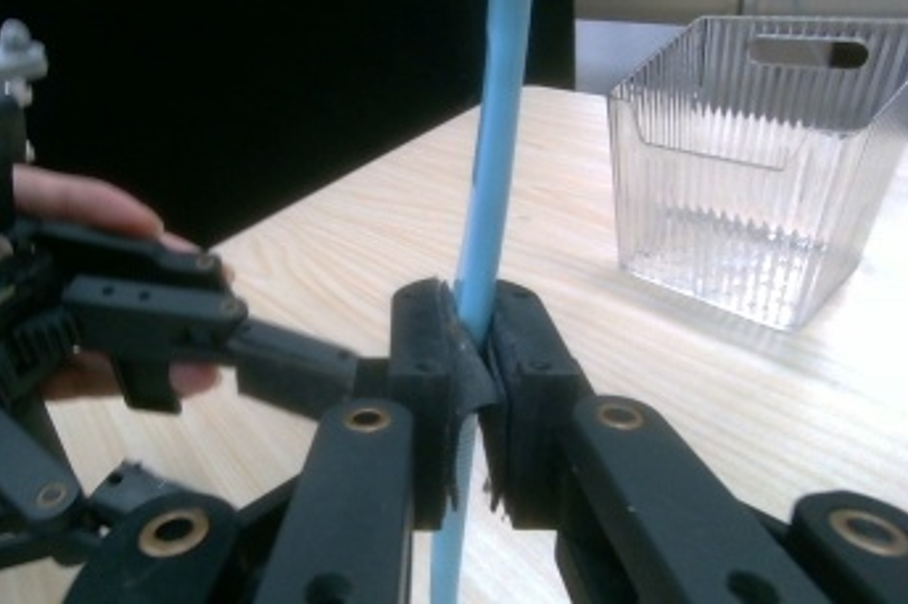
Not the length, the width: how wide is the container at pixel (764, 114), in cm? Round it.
12 cm

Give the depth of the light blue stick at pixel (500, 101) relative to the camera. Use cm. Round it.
7 cm

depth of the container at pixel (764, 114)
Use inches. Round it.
12 in

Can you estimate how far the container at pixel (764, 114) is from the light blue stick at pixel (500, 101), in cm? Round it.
30 cm

